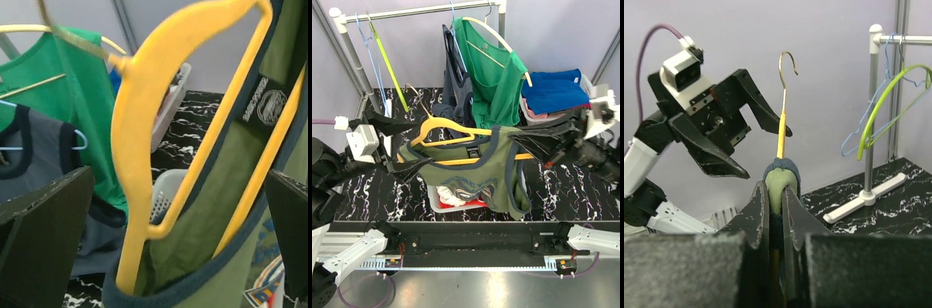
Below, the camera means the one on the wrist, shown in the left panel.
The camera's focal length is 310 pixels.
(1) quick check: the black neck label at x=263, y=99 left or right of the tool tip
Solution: right
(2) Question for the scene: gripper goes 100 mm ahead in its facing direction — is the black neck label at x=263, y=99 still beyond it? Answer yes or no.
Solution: no
